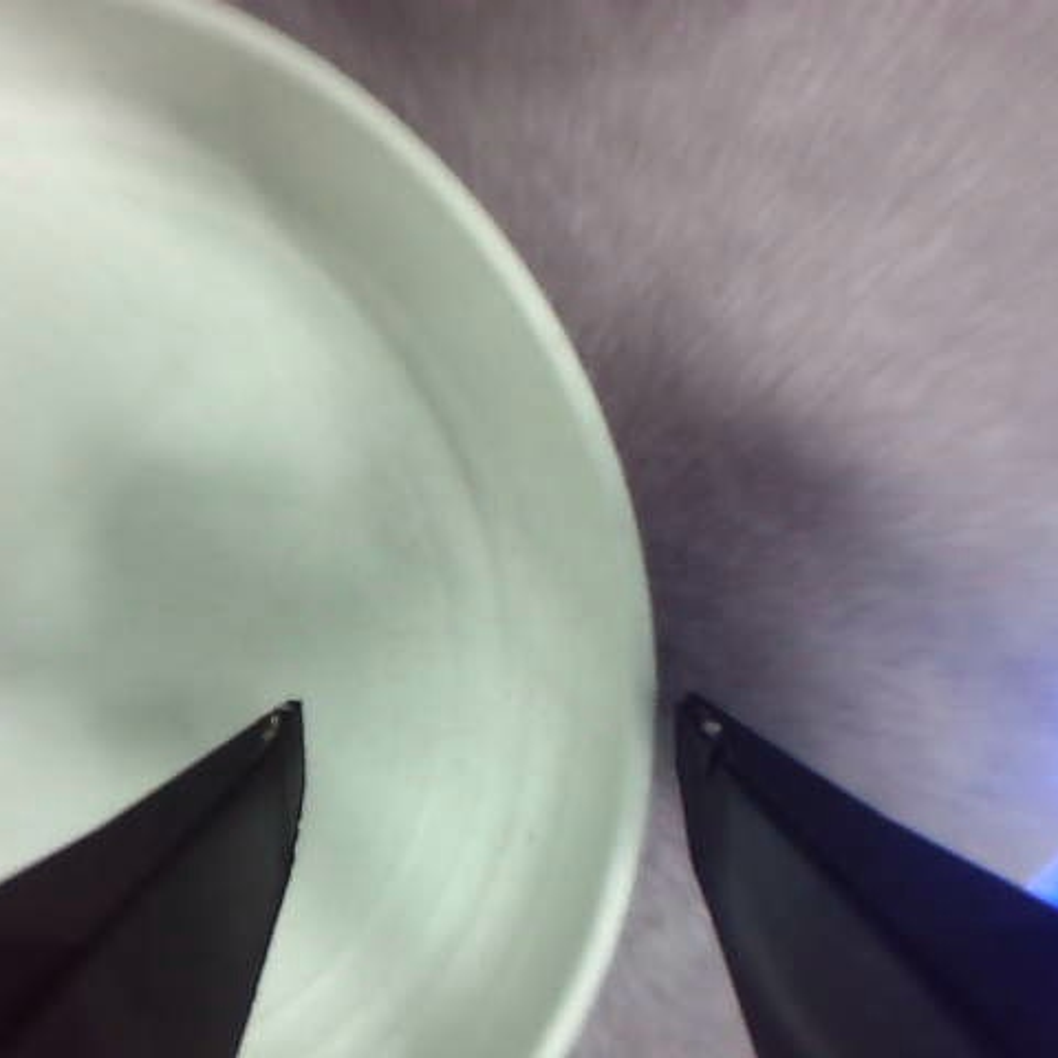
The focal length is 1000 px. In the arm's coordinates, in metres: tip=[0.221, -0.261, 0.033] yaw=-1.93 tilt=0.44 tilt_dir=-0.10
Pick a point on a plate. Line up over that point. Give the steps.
Plate: at (104, 441)
Spot straight below the gripper: (506, 716)
Gap right in the image ~ -0.064 m
Gap up in the image ~ 0.043 m
Image right, in the arm's axes = (cos(yaw), sin(yaw)) = (cos(-1.93), sin(-1.93)) = (-0.352, -0.936)
Image up, in the arm's axes = (-sin(yaw), cos(yaw)) = (0.936, -0.352)
Move = gap right * image right + gap up * image up = -0.064 * (-0.352, -0.936) + 0.043 * (0.936, -0.352) = (0.063, 0.045) m
New position = tip + move = (0.221, -0.261) + (0.063, 0.045) = (0.284, -0.216) m
Distance to move = sqrt(0.063**2 + 0.045**2) = 0.077 m
Lined up before the move (within 0.02 m)? 0.077 >= 0.02, so no
